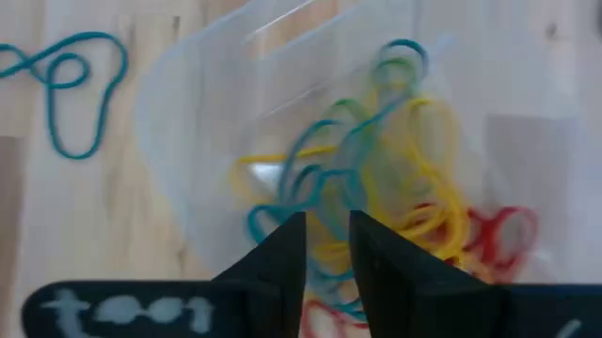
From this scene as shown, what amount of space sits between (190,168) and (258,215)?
4.7 centimetres

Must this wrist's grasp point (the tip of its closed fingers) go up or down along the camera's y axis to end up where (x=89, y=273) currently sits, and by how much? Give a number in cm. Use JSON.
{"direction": "down", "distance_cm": 3.8}

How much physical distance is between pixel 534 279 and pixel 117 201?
233 millimetres

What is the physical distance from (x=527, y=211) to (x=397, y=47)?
115 millimetres

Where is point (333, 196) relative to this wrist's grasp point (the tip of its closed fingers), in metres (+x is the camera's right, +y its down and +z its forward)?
(0.006, -0.006, 0.055)

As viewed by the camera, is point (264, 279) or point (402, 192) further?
point (402, 192)

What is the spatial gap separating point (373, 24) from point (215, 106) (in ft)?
0.33

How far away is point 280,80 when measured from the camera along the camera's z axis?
0.17 meters

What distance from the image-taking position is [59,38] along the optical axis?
180 mm

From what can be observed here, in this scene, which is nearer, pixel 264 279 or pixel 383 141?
pixel 264 279

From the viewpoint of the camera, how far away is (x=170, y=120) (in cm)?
17.4

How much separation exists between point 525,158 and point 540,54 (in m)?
0.06

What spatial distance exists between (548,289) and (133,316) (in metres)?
0.05

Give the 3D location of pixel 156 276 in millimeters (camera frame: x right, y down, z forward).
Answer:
(-82, 58, 169)

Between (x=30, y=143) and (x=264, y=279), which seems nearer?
(x=264, y=279)

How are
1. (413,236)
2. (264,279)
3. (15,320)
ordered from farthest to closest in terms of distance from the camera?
(15,320) → (413,236) → (264,279)

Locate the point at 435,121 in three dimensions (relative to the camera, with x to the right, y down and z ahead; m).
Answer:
(0.074, -0.028, 0.168)

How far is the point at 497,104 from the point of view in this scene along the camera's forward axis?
167 mm

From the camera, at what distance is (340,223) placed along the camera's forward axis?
0.529 ft

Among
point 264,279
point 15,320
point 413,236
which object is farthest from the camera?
point 15,320

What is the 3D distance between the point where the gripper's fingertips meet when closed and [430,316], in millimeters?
59

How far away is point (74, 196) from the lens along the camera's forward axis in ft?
0.57

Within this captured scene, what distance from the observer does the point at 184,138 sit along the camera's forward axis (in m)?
0.17

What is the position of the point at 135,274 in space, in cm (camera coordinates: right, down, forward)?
(-9.4, 5.7, 16.9)

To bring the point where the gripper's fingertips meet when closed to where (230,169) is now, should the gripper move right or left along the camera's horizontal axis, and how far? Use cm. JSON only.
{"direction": "left", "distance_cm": 5.1}

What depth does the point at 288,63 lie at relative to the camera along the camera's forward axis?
17.4cm

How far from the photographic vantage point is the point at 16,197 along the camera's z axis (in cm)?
17.5
